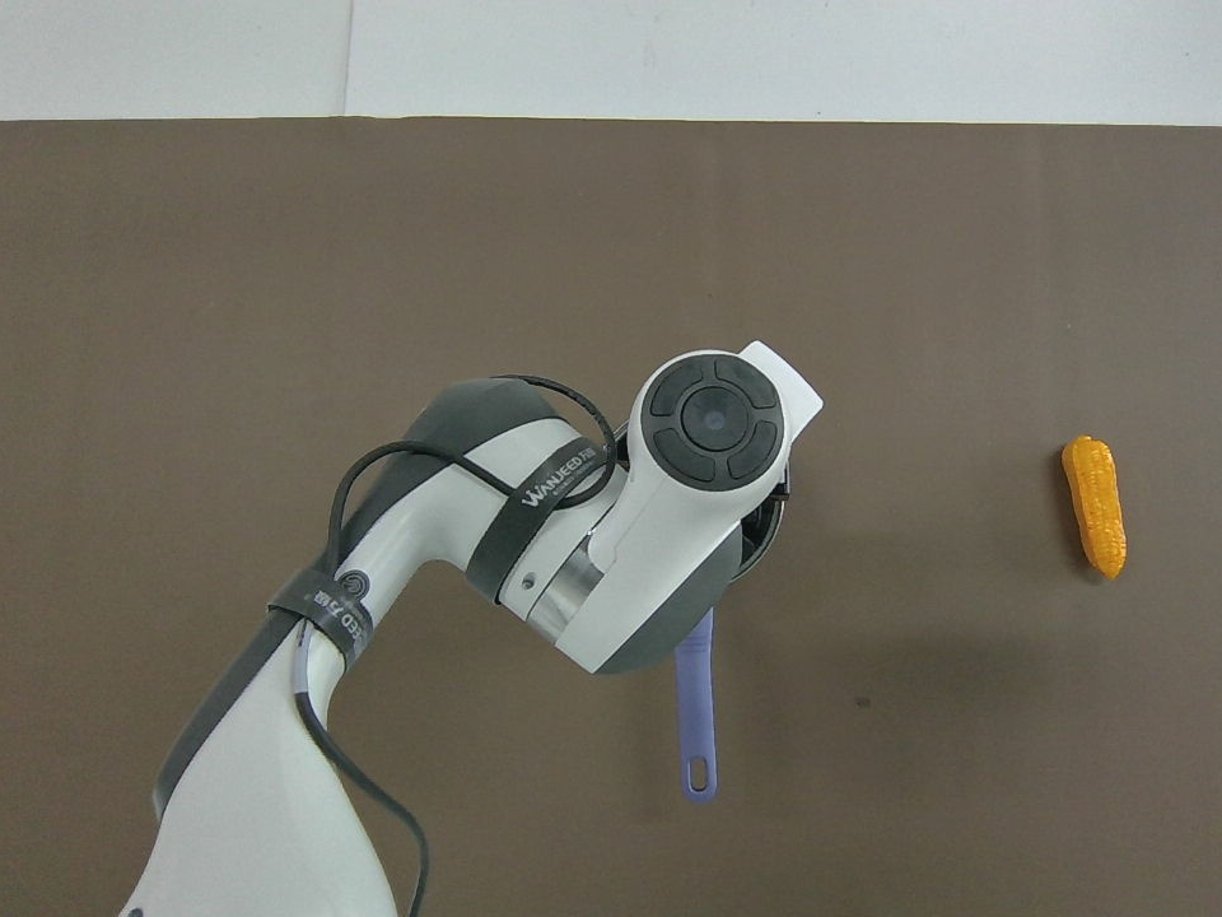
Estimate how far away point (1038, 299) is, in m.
0.901
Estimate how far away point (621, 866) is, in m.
0.824
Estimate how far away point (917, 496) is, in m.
0.884
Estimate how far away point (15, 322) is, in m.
0.891
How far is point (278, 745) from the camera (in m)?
0.359
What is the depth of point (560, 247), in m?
0.909
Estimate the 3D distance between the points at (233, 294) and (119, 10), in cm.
36.1
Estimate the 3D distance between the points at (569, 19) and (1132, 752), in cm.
95.4
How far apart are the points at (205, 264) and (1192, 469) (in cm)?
103.0
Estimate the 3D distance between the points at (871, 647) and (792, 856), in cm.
20.9
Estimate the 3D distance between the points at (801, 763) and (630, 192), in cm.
60.7
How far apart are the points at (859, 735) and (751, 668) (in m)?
0.124
